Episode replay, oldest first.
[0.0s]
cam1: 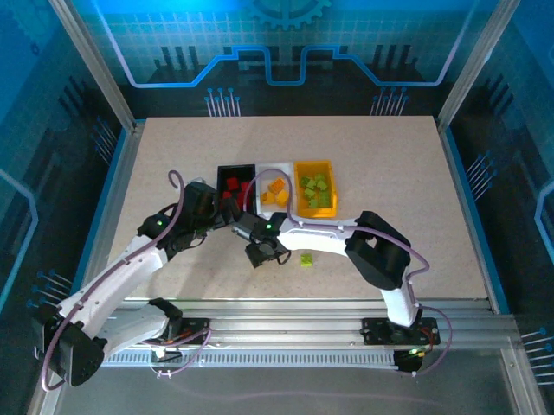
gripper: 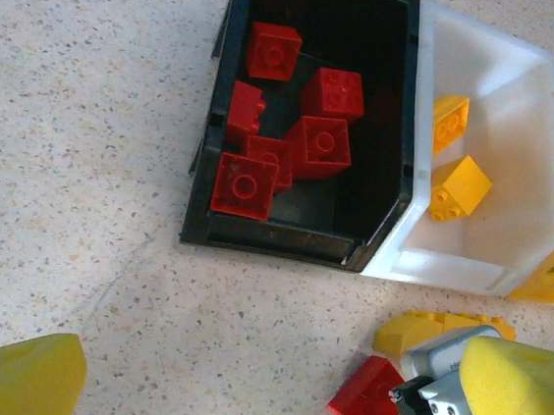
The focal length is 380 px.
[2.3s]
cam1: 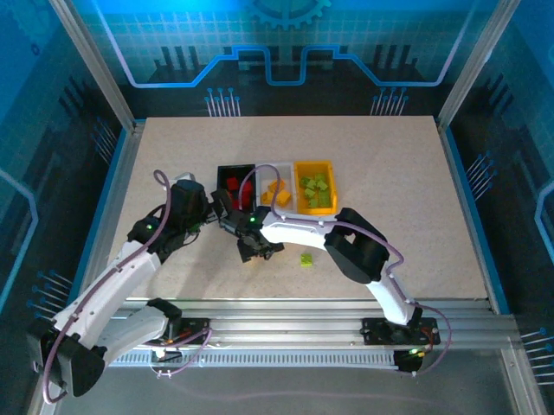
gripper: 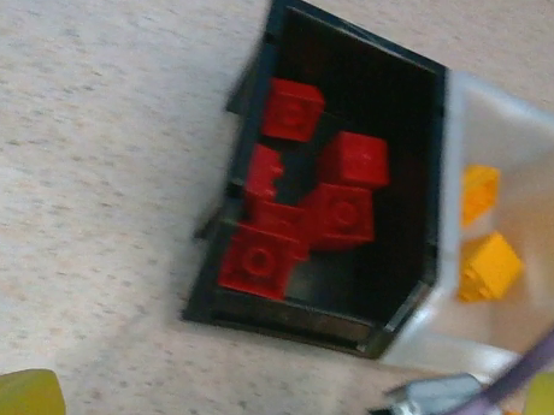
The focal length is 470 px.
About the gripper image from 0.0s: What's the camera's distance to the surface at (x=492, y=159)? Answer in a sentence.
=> The depth of the surface at (x=492, y=159) is 12.3 inches.
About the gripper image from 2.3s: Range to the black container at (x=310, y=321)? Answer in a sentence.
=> The range from the camera to the black container at (x=310, y=321) is 10.0 inches.
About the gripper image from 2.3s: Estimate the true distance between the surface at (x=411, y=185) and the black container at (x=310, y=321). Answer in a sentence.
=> Measured in 3D, the distance from the surface at (x=411, y=185) to the black container at (x=310, y=321) is 3.9 inches.
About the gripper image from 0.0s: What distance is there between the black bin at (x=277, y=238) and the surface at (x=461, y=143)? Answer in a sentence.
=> The 3D distance between the black bin at (x=277, y=238) and the surface at (x=461, y=143) comes to 8.4 inches.
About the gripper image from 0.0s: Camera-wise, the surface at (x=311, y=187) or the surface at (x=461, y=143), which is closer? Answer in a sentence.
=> Of the surface at (x=311, y=187) and the surface at (x=461, y=143), the lower depth value goes to the surface at (x=311, y=187).
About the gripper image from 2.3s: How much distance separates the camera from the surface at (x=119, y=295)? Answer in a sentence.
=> Seen from the camera, the surface at (x=119, y=295) lies at a depth of 10.2 inches.
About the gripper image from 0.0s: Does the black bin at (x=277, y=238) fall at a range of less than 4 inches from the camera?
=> No.
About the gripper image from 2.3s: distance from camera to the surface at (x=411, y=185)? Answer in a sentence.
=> Along the camera's viewing axis, the surface at (x=411, y=185) is 10.9 inches out.
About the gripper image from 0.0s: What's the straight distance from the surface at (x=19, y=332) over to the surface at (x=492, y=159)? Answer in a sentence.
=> The actual distance between the surface at (x=19, y=332) and the surface at (x=492, y=159) is close to 13.9 inches.
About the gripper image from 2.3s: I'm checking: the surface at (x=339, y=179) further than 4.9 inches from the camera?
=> Yes.
